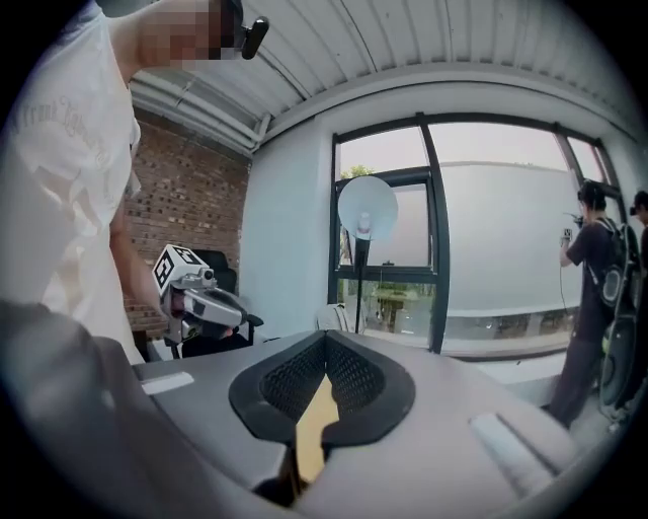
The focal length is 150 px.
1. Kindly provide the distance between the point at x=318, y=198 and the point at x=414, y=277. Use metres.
1.02 m.
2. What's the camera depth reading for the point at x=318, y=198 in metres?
1.28 m.
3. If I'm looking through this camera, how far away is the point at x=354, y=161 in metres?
1.42 m.
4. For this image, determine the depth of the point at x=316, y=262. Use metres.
1.26 m.
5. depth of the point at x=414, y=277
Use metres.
1.07 m.
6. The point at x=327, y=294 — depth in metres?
1.40 m.
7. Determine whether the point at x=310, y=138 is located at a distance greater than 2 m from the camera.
No.
